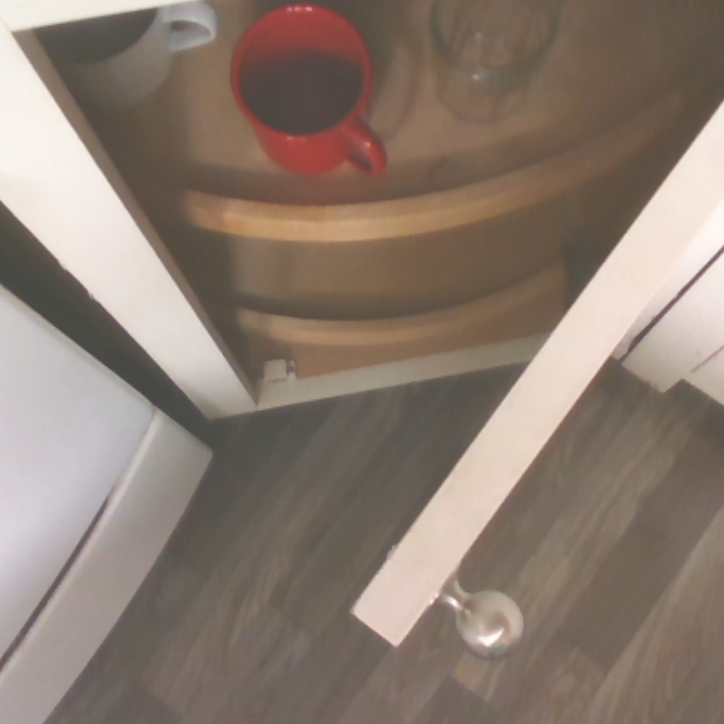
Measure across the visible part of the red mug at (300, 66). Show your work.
True span ≈ 10.6 cm
Edge pixels: (291, 7), (316, 172)
Span in pixels = √((316 − 291)² + (172 − 7)²) = 167 px
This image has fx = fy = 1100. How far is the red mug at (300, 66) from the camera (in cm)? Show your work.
Depth = focal length × true span ÷ span in pixels = 1100 × 10.6 ÷ 167 = 69.8 cm
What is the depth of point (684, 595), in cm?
113.1
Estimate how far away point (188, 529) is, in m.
1.161
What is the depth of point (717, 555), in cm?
113.7
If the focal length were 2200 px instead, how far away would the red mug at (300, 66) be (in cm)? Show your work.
Depth = focal length × true span ÷ span in pixels = 2200 × 10.6 ÷ 167 = 139.6 cm
